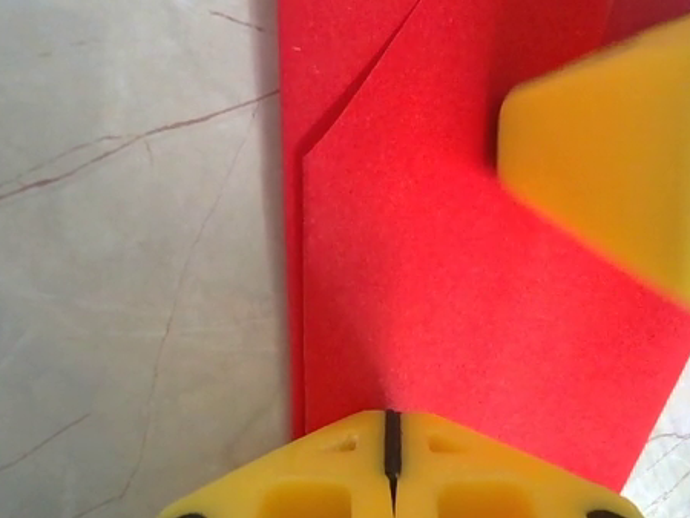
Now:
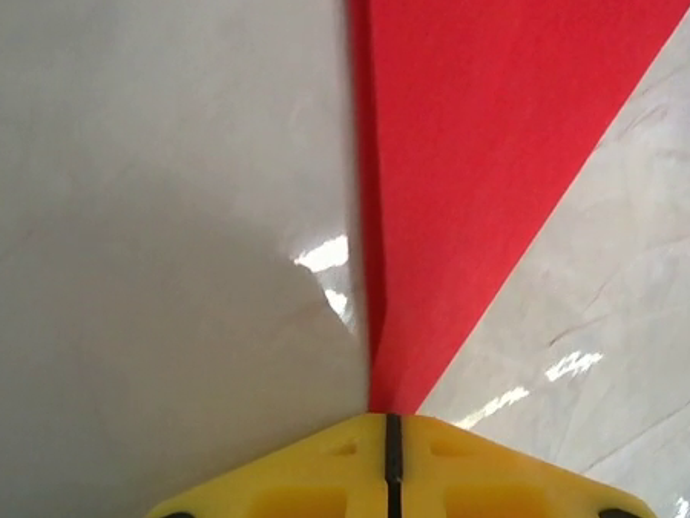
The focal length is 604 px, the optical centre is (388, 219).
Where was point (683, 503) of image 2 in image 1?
out of view
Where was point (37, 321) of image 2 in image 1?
out of view
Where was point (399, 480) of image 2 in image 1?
on the gripper
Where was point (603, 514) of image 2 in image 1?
on the gripper
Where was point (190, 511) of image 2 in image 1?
on the gripper
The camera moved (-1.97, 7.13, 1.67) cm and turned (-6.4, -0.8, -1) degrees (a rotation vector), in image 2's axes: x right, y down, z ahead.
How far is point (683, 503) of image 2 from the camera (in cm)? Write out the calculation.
Same point in image 1: out of view, so can't triangulate
Estimated depth ~ 16.7 cm
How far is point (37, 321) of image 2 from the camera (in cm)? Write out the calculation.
Same point in image 1: out of view, so can't triangulate
Estimated depth ~ 6.2 cm
